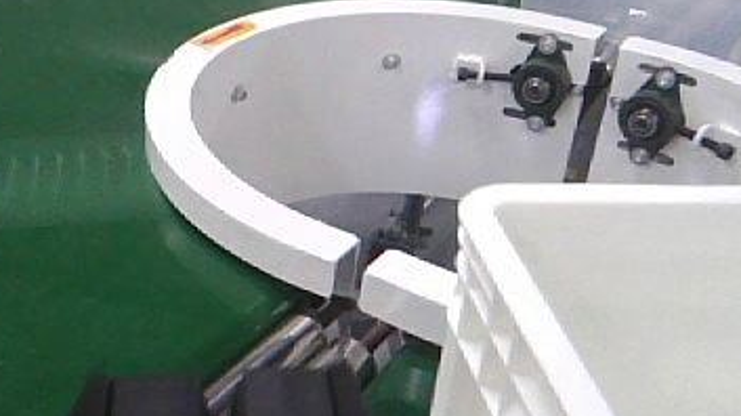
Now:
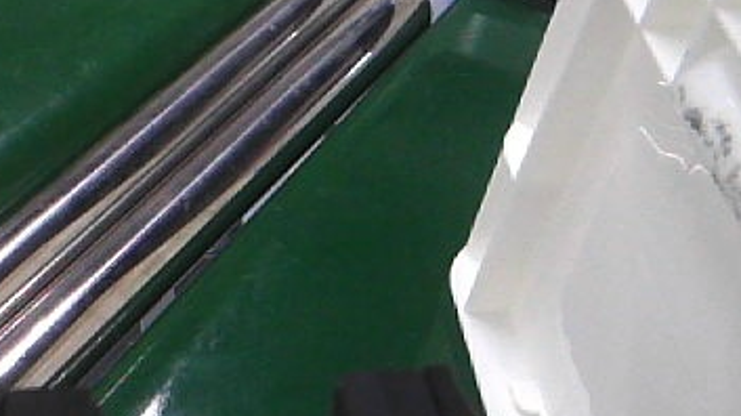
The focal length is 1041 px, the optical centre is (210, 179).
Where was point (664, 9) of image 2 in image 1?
[487, 372]
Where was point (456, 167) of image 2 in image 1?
out of view
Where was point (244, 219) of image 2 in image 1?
out of view
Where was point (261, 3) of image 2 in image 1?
[238, 359]
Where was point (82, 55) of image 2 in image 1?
hidden
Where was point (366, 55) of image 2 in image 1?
hidden
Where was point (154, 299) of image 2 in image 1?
out of view
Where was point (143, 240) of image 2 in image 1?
out of view
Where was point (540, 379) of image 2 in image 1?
out of view
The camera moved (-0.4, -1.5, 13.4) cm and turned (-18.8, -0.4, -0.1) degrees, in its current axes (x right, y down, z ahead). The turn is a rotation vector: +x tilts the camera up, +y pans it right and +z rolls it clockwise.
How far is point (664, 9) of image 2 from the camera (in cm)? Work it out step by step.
Match in image 1: (487, 372)
Lens distortion: small
Corrected for the turn = (487, 372) rotated by (18.8, 0.4, 0.1) degrees = (493, 28)
Shift in x = 493 - 664 = -171 px
Pixels from centre = 493 - 210 = 283 px
Depth = (focal length * move right - pixels from centre * move ahead) / shift = (1041 * (-0.4) - 283 * 13.4) / (-171) = (-416.4 - 3792.2) / (-171) = -4208.6 / (-171) = 24.6 cm
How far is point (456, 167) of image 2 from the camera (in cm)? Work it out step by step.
Match in image 1: out of view, so can't triangulate
Depth: about 47.0 cm
